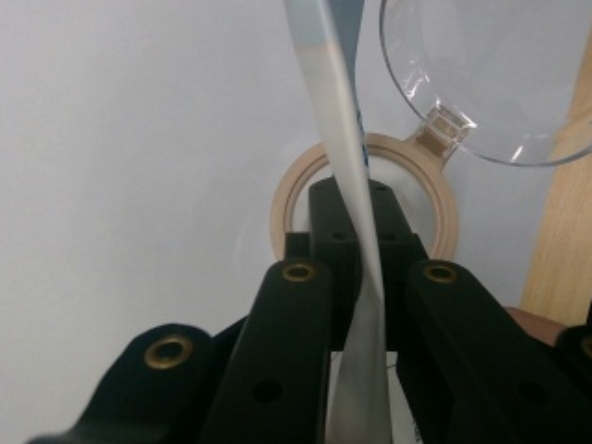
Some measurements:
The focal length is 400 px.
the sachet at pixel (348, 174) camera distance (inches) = 4
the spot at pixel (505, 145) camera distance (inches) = 6
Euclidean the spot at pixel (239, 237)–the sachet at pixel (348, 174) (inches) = 7
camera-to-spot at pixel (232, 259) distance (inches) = 11
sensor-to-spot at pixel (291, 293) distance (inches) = 3
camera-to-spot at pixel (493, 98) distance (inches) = 10
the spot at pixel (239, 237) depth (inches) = 11
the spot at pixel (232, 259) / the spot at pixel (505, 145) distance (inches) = 7
